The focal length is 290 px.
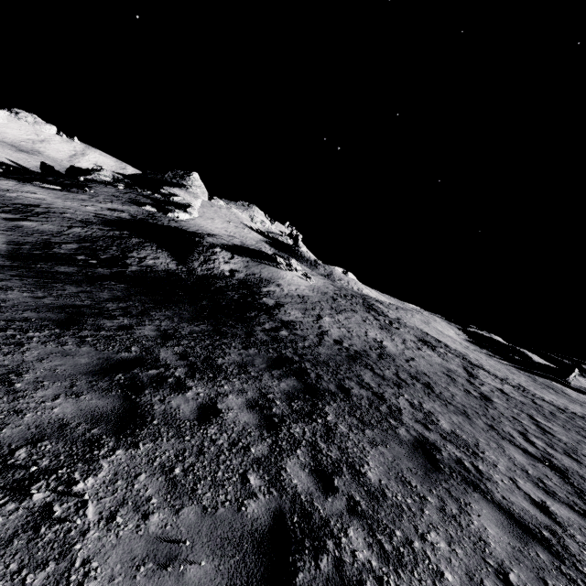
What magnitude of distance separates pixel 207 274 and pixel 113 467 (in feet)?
68.8

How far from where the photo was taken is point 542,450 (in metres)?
8.12

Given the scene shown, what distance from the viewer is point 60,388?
4090 millimetres

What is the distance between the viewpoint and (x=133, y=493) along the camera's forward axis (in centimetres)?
282

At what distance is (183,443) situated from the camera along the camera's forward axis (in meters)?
3.75

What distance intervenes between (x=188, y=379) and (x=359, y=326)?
1637 centimetres

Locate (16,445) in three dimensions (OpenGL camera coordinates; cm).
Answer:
(-278, -153, -294)

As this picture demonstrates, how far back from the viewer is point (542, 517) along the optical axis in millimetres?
4699

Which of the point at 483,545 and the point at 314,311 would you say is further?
the point at 314,311

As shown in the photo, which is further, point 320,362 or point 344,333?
point 344,333

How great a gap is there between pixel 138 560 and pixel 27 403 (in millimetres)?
2560

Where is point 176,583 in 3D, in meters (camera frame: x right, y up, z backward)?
(-0.87, -2.17, -2.18)

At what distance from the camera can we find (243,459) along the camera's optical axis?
12.5ft

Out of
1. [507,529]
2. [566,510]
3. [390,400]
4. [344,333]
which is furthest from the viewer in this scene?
[344,333]

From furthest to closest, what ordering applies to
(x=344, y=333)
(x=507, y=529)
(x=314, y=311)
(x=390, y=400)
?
(x=314, y=311) → (x=344, y=333) → (x=390, y=400) → (x=507, y=529)

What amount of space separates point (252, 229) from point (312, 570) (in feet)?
244

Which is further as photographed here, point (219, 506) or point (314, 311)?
point (314, 311)

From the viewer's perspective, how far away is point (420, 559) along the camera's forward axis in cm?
309

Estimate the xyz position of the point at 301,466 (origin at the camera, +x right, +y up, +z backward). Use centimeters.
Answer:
(12, -238, -403)

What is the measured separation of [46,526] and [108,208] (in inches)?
1686

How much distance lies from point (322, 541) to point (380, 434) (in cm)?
317

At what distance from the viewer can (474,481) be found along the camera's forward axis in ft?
16.8

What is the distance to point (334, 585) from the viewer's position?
99.8 inches
